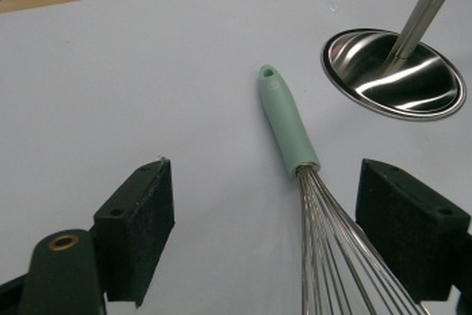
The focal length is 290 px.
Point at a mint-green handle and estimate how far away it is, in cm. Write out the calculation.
Location: (294, 142)
Opposite edges: (270, 123), (298, 112)
Size in pixels = sqrt((298 - 270)^2 + (123 - 112)^2) = 30 px
Physical size: about 2.2 cm
Distance = focal length * physical size / size in pixels = 290 * 2.2 / 30 = 21.3 cm
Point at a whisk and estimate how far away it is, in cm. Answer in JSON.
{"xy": [353, 294], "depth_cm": 16.7}
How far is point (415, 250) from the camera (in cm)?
7.4
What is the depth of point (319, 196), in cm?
18.1
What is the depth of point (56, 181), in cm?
19.9
